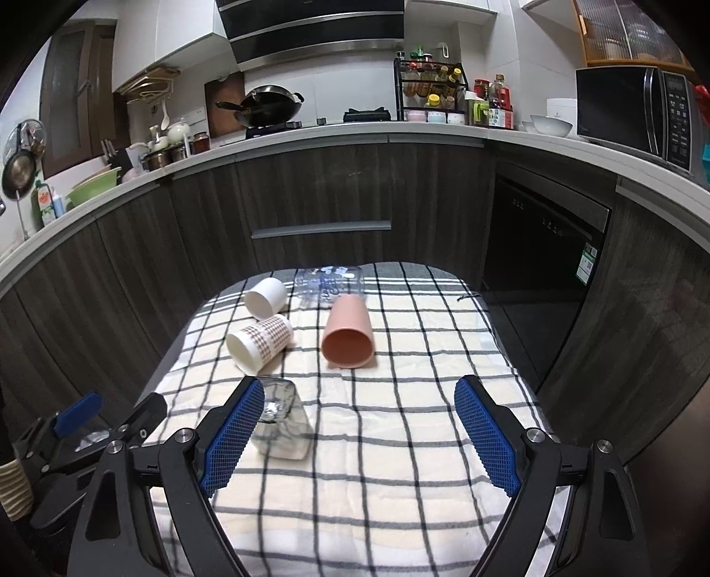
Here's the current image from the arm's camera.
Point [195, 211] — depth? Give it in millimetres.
1026 millimetres
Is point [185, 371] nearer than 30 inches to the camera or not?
Yes
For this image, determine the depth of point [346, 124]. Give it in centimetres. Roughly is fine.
81 centimetres
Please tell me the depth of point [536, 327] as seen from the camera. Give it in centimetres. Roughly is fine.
67 centimetres
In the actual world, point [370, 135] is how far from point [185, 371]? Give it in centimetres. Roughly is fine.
91 centimetres
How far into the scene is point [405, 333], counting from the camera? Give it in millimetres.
451 millimetres
